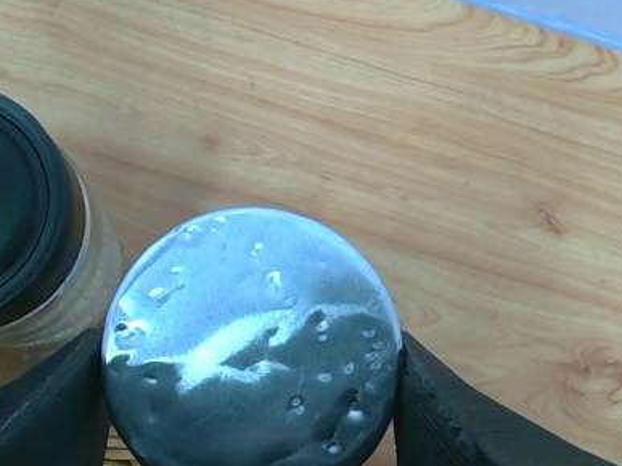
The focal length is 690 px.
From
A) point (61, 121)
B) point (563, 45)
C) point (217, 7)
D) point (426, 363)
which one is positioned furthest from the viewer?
point (563, 45)

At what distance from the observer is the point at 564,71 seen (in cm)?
32.0

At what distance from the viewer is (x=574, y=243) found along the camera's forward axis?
0.304 m

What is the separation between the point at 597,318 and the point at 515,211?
0.057m

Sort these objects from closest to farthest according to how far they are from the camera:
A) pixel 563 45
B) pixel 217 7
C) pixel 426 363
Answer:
1. pixel 426 363
2. pixel 217 7
3. pixel 563 45

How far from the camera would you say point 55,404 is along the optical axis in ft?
0.341

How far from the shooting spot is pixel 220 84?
0.295m

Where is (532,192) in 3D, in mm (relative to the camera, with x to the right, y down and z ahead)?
(96, -18, 306)

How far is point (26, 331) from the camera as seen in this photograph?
200 mm

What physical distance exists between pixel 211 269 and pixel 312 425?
34mm

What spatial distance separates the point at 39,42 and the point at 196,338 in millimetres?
212

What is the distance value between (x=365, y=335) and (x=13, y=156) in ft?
0.322

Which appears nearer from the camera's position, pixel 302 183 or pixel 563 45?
pixel 302 183

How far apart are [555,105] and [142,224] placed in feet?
0.621

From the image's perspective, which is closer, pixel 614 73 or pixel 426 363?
pixel 426 363

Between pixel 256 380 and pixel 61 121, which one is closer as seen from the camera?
pixel 256 380

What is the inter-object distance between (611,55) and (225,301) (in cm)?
26.8

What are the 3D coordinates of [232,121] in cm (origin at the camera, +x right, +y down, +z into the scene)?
(-3.4, -4.7, 29.2)

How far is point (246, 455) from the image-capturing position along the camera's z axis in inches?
4.75

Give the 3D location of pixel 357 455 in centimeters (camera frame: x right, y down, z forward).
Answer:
(0.8, 4.0, 12.3)

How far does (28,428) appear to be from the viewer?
93 mm

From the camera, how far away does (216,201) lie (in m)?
0.284

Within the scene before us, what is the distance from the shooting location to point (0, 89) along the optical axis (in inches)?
11.04
